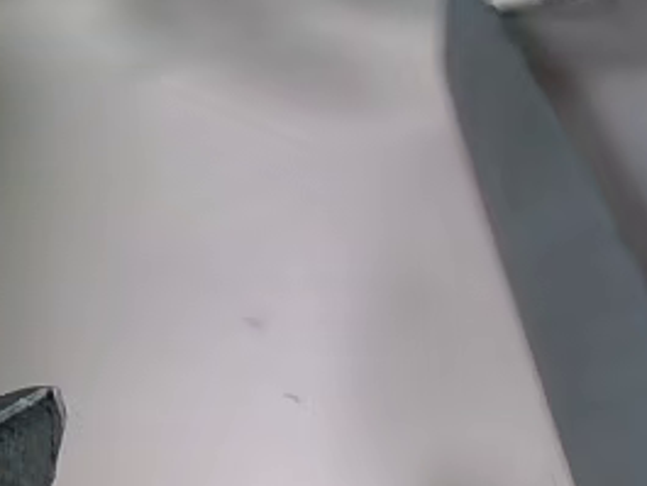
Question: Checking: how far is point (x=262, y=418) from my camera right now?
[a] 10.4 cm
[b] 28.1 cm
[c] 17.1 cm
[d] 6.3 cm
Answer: c

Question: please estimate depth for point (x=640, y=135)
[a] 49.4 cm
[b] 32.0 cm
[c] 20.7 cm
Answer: c

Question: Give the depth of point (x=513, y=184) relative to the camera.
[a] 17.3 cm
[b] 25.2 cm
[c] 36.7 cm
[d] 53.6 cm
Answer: a

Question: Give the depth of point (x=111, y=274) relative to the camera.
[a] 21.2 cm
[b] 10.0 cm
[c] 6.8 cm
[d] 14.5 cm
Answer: a

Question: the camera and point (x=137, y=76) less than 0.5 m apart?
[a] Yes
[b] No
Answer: a

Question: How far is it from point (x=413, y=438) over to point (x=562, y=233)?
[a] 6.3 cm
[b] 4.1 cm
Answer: b

